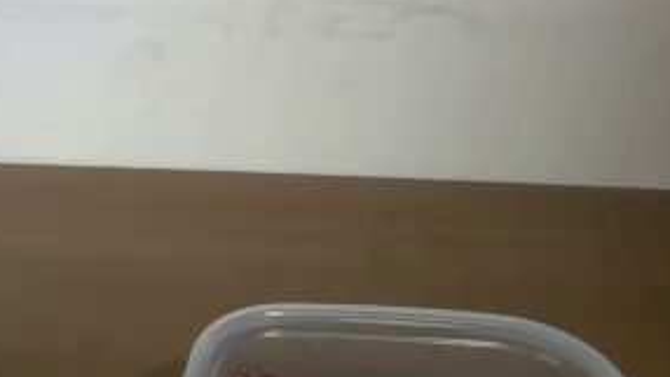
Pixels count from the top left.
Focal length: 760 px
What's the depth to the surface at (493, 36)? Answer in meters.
approx. 0.594 meters
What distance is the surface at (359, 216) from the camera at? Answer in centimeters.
approx. 56.9 centimeters
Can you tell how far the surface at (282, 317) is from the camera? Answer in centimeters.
approx. 31.1 centimeters
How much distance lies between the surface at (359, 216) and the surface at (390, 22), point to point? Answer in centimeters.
approx. 14.4 centimeters
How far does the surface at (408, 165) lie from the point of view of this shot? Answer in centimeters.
approx. 63.3 centimeters
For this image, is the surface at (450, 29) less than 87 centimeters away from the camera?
yes
